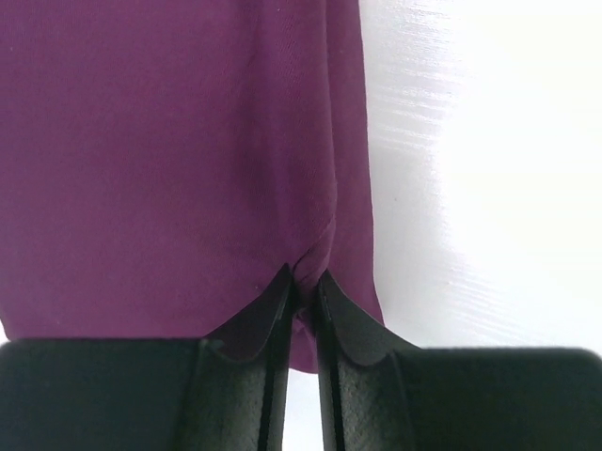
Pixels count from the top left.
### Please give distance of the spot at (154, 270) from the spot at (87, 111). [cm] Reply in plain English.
It's about 7.7 centimeters.

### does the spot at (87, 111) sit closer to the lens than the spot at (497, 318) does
Yes

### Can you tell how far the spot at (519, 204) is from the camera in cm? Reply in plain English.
16.5 centimeters.

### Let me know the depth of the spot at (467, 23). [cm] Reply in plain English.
I'd estimate 14.7 centimeters.

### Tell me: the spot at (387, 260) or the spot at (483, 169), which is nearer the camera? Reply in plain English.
The closer one is the spot at (483, 169).

